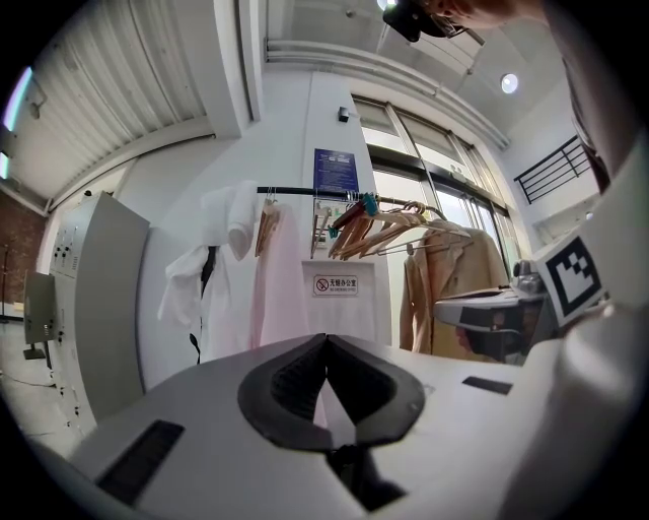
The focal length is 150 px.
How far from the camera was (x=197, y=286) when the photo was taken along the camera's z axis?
36.3 cm

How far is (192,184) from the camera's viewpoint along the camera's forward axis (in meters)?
0.820

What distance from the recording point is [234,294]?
711 mm

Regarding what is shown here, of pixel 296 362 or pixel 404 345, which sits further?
pixel 404 345

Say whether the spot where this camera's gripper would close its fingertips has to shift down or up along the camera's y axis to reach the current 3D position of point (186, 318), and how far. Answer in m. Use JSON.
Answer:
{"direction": "down", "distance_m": 0.110}

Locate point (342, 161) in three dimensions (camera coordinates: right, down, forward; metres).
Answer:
(0.126, -0.705, 0.992)

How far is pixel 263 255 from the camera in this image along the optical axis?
53.4cm

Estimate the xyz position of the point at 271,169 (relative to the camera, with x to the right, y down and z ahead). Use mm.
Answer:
(-361, -613, 917)

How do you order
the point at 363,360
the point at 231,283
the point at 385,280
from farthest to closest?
the point at 385,280 > the point at 231,283 > the point at 363,360

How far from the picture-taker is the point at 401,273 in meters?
0.927

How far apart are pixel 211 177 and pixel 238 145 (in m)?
0.350

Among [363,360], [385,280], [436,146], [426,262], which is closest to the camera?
[363,360]

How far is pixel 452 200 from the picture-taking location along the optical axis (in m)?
1.861

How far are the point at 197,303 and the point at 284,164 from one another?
0.984 meters

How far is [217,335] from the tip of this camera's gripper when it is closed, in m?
0.390

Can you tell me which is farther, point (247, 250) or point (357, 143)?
point (357, 143)

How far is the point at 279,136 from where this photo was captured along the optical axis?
101.3 cm

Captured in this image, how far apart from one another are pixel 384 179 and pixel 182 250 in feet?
6.773

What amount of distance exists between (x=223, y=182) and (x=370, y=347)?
1.190m

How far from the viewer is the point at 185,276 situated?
0.330 meters

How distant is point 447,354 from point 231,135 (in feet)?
6.296

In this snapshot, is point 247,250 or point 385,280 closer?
point 247,250

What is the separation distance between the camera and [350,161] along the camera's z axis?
39.61 inches

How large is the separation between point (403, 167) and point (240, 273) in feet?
6.998

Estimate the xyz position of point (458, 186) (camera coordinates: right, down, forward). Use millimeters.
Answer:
(2129, -1164, 1830)

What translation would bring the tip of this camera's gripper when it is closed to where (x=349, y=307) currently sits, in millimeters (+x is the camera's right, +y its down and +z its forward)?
(123, 201, 681)

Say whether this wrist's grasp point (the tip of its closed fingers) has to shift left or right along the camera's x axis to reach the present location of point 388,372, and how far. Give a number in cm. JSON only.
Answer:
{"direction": "right", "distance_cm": 2.2}
